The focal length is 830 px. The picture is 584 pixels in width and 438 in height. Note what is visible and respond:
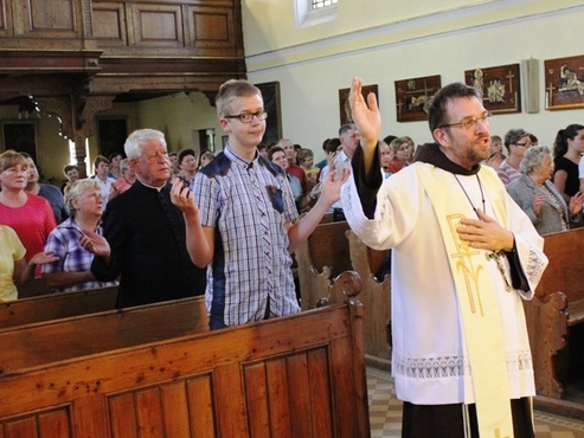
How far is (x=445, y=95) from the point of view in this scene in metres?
2.80

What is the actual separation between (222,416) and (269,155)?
676 cm

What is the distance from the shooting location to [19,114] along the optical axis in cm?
1757

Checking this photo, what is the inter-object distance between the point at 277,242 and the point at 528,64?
7.69 metres

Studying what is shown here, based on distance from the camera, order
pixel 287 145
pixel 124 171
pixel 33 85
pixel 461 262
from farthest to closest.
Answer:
pixel 33 85 > pixel 287 145 > pixel 124 171 > pixel 461 262

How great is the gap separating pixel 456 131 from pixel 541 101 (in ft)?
24.9

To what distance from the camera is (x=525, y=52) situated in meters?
9.97

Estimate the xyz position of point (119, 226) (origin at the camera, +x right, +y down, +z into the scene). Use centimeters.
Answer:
(-79, 4, 382)

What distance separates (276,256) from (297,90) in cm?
1101

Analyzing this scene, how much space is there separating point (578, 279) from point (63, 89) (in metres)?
8.96

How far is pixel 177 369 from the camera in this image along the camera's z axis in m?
2.81

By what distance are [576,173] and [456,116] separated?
4.83m

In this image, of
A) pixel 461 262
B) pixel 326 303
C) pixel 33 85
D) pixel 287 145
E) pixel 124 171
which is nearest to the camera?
pixel 461 262

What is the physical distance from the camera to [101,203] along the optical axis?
4.62 m

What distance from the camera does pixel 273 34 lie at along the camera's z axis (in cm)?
1406

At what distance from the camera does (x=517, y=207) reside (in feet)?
9.87

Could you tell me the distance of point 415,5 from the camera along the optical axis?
11.4 metres

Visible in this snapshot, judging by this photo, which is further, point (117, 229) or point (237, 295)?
point (117, 229)

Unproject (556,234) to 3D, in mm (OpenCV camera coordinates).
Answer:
(1698, 103, 5264)

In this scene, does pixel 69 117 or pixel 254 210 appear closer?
pixel 254 210

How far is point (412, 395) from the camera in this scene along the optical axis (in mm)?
2742

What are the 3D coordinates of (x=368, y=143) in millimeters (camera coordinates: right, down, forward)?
(230, -225, 2461)

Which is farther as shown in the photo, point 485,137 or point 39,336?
point 39,336
